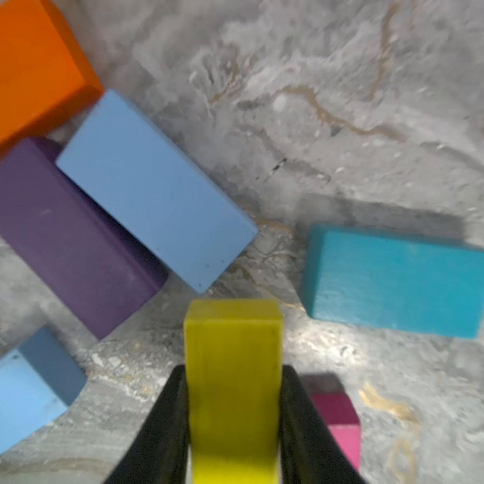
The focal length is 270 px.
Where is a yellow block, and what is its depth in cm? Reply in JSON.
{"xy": [231, 328], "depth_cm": 7.6}
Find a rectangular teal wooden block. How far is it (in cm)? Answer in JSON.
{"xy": [379, 278], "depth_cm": 8.9}
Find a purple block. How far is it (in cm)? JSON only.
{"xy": [89, 259], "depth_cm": 8.7}
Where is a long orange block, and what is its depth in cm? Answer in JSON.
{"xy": [11, 79], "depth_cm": 7.8}
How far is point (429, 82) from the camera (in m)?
0.092
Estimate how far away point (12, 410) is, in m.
0.097
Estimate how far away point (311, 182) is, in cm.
9.8
